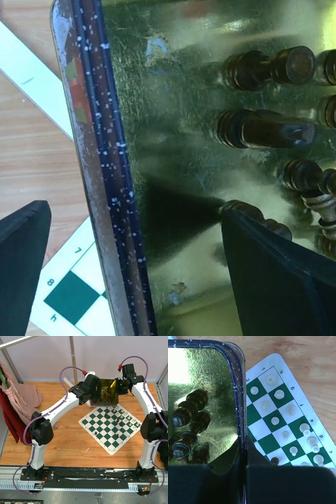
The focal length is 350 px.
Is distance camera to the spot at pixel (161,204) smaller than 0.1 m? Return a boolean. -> false
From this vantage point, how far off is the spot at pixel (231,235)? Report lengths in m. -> 0.136
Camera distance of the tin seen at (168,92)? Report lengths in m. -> 0.143
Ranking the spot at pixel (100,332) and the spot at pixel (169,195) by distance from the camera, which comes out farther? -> spot at pixel (100,332)
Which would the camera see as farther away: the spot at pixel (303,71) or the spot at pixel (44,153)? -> spot at pixel (44,153)
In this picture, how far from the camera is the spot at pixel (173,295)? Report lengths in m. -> 0.153
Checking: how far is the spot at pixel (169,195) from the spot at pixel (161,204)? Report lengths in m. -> 0.005
